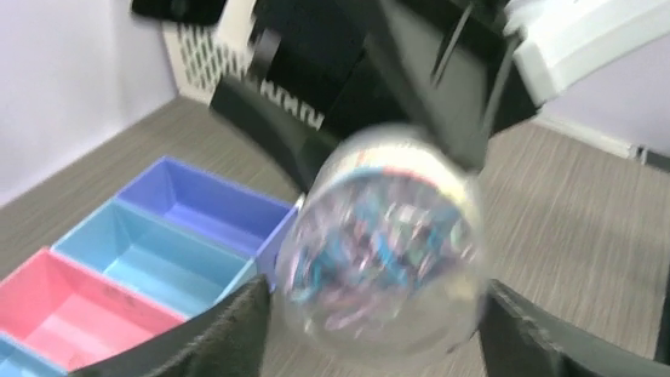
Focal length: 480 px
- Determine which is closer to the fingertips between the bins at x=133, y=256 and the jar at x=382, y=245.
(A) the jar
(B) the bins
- (A)
